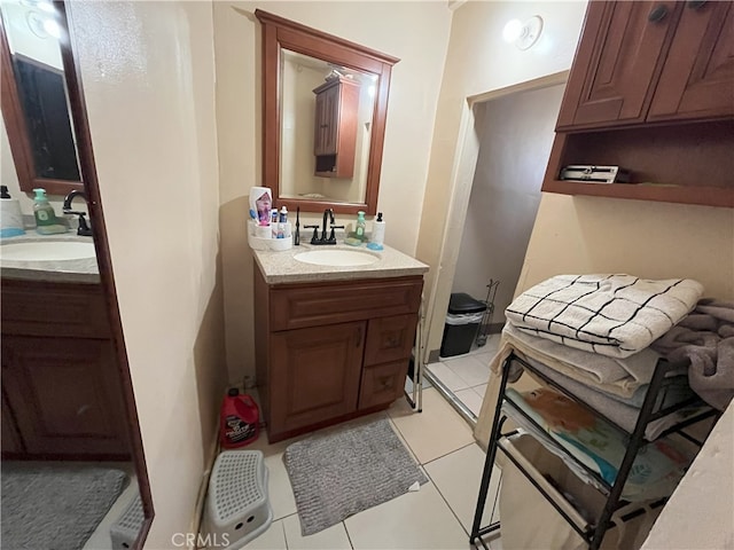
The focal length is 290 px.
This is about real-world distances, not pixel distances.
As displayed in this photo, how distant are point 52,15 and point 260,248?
1071 millimetres

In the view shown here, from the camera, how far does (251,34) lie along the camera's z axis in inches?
50.0

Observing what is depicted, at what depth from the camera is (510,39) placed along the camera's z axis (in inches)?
50.4

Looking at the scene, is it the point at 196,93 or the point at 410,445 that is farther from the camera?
the point at 410,445

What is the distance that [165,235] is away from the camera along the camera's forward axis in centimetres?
71

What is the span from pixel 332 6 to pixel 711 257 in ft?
5.62

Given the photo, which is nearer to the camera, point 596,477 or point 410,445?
point 596,477

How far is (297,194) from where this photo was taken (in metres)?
1.55

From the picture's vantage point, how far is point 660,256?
2.71 ft

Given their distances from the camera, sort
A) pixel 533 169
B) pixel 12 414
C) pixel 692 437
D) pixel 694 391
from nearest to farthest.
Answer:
1. pixel 12 414
2. pixel 694 391
3. pixel 692 437
4. pixel 533 169

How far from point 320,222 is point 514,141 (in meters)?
1.56

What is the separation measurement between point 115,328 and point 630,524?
1.28 metres

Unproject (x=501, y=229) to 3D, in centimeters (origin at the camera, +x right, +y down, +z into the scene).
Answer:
(109, -37, 232)

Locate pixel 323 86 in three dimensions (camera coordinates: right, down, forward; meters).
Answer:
(-0.22, -0.96, 1.46)

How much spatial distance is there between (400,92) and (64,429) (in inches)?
72.1

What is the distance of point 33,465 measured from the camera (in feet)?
0.97

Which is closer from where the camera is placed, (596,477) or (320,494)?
(596,477)

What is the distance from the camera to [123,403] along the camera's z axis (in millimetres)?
479

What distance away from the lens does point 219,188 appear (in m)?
1.39

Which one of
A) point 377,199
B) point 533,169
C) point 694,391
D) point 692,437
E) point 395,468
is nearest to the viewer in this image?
point 694,391

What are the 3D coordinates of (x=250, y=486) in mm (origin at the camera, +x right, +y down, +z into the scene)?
(-430, 781, 1061)

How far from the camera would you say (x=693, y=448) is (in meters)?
0.76

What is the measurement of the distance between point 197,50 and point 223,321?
1.21 meters
